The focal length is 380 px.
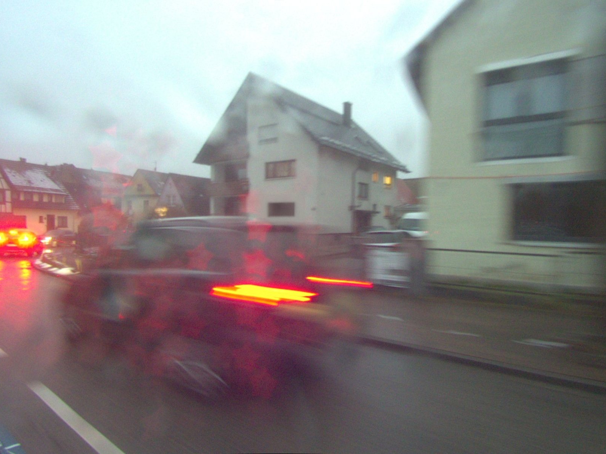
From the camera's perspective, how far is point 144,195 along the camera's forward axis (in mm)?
57717

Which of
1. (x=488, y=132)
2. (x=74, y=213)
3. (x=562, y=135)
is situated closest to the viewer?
(x=562, y=135)

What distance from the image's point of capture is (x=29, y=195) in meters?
41.1

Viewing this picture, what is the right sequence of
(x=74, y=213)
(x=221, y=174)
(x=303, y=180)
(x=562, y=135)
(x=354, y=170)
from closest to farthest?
(x=562, y=135) → (x=303, y=180) → (x=354, y=170) → (x=221, y=174) → (x=74, y=213)

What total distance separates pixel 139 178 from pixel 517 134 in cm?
5898

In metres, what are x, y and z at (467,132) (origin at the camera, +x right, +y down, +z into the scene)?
(4.01, -2.25, 9.51)

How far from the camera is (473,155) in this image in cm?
946

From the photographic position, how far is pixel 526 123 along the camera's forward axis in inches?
353

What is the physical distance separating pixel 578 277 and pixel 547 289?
0.62 meters

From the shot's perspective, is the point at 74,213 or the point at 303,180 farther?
the point at 74,213

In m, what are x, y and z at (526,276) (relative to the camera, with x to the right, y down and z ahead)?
(5.08, 1.10, 8.94)

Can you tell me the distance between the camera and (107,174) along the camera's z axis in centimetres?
6249

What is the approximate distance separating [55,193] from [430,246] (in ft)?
156

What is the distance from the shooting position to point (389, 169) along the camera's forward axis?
117 ft

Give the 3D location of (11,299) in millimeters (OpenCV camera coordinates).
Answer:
(-6419, 1549, 7954)

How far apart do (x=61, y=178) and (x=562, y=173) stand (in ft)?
211

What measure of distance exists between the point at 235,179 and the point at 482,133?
26.6 meters

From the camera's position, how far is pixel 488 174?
30.5 feet

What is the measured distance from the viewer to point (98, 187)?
57.9 metres

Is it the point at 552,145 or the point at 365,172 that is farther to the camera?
the point at 365,172

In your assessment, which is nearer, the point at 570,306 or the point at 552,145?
the point at 570,306

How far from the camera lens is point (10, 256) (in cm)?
2201

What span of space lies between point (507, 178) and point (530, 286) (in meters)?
2.46
